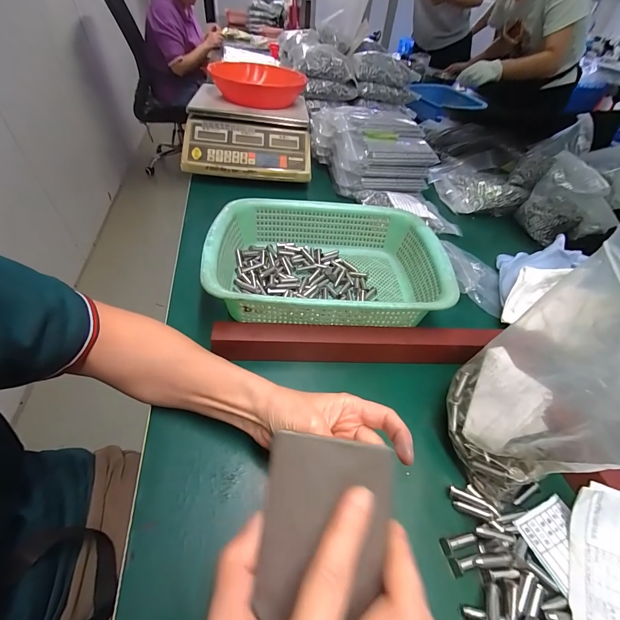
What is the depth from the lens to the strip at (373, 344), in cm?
35.5
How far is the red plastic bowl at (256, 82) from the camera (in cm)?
69.2
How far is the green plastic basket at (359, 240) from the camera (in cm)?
42.1
